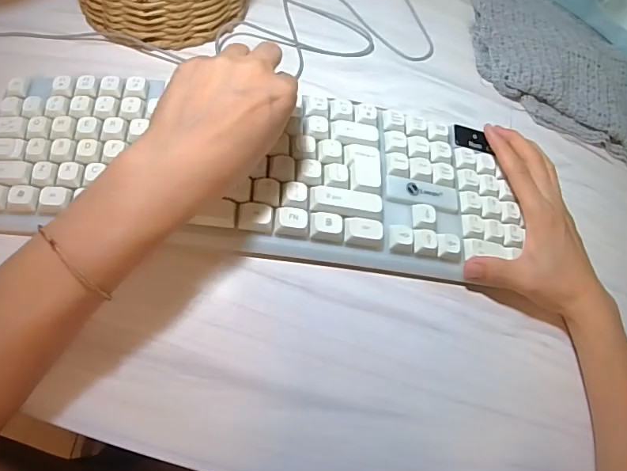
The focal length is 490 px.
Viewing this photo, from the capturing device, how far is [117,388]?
264 millimetres

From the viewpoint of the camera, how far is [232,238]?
0.303 m

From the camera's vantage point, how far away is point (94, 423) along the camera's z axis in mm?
254

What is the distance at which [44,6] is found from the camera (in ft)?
1.247

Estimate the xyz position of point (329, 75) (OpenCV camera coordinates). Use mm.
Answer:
(18, -133, 393)

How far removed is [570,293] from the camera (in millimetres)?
323

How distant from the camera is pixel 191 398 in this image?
27.5 centimetres

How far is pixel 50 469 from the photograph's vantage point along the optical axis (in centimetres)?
39.9

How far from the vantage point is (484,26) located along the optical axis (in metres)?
0.459

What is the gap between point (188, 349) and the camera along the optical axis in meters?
0.283
